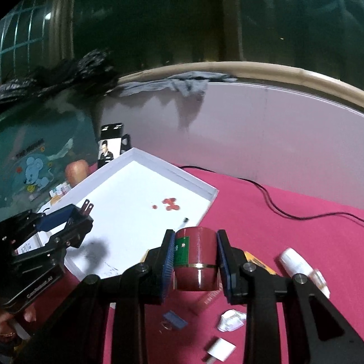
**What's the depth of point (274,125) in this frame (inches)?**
13.1 in, roughly.

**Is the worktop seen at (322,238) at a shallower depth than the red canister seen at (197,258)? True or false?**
False

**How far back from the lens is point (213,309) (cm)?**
I'd say 20.2 cm.

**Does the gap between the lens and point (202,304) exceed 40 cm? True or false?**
False

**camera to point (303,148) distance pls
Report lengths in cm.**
It's about 32.2 cm away.

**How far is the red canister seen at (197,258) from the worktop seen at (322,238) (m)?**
They're about 0.339 m apart.

